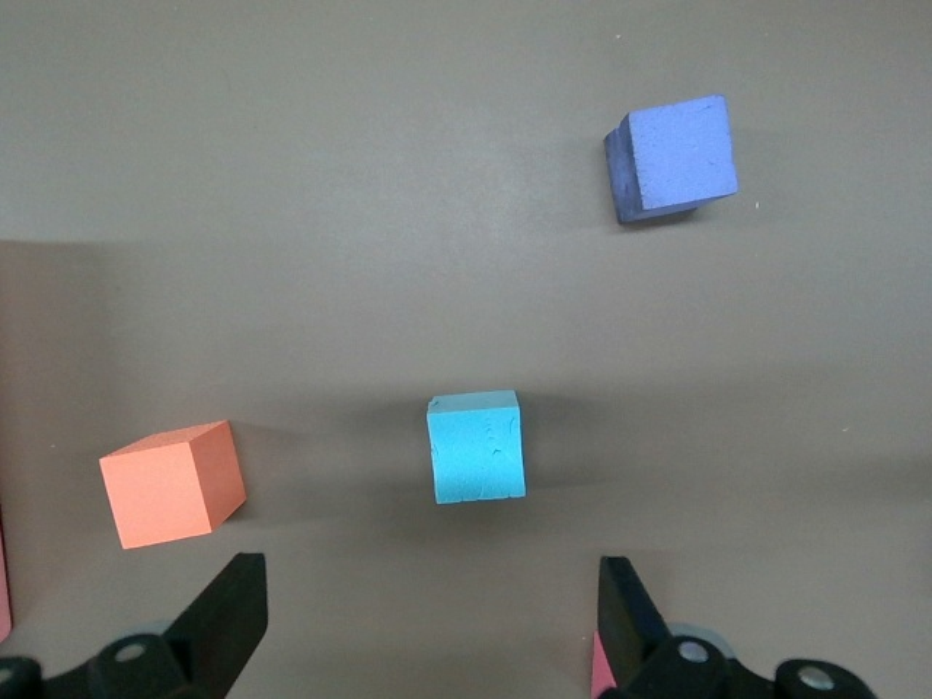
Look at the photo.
the resting block seen at <667, 153> lateral position vs fingertips	right 12.7 centimeters
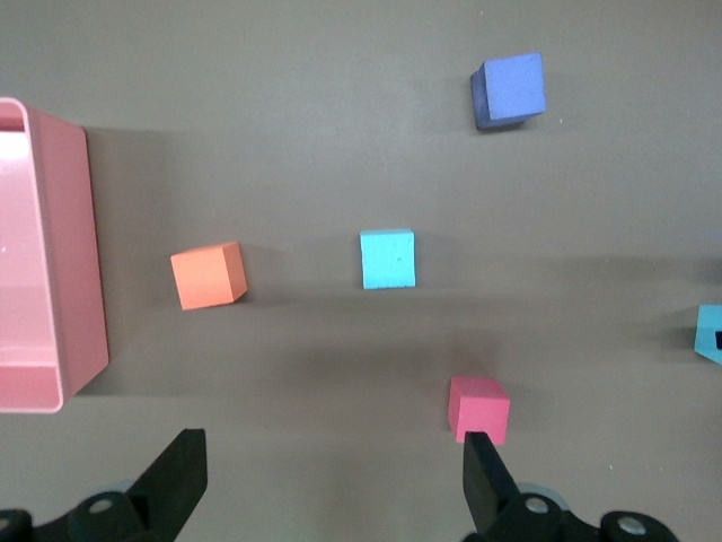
the resting block seen at <508, 85> lateral position vs fingertips	right 15.7 centimeters
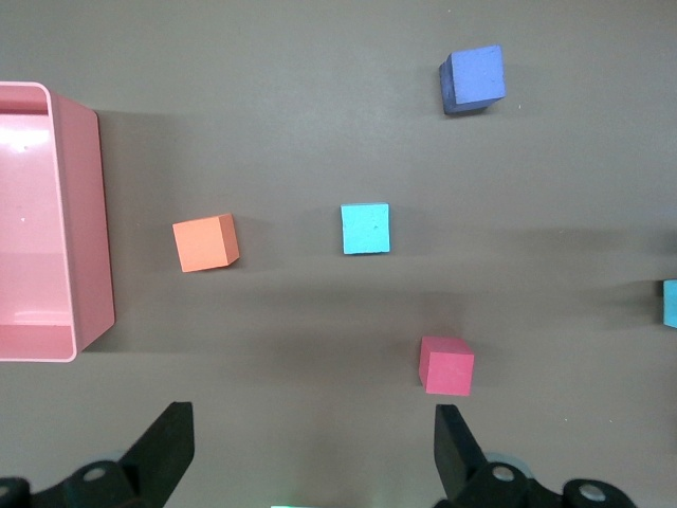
the resting block seen at <471, 74> lateral position vs fingertips	right 16.0 centimeters
